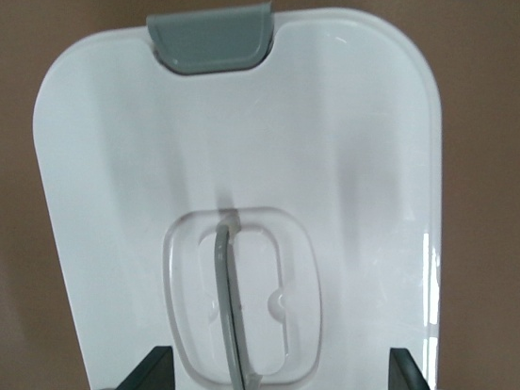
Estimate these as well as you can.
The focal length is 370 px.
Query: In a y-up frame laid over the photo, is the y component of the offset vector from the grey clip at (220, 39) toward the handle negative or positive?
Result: Negative.
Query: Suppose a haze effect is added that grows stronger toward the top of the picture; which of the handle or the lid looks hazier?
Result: The lid.
